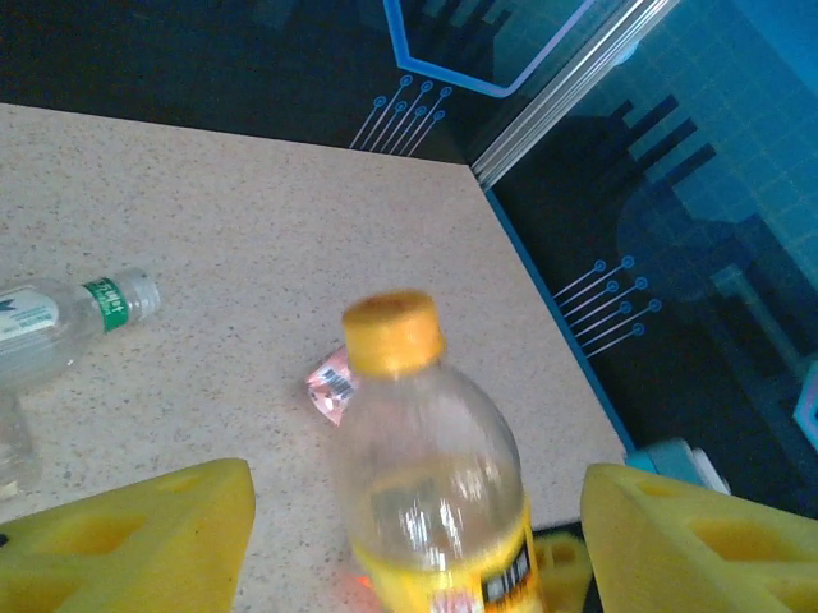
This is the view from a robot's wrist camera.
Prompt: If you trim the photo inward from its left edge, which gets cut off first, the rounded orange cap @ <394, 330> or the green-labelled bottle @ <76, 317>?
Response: The green-labelled bottle

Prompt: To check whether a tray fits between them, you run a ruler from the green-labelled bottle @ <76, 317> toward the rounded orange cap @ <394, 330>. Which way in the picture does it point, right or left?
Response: Right

